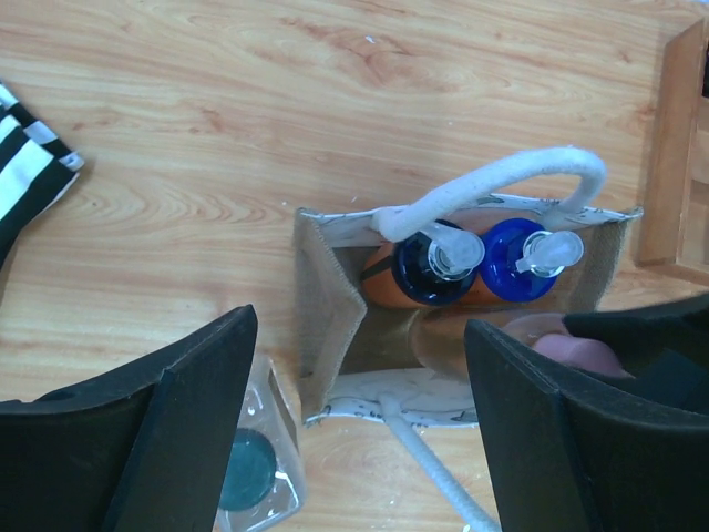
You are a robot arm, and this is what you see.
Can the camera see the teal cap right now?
yes

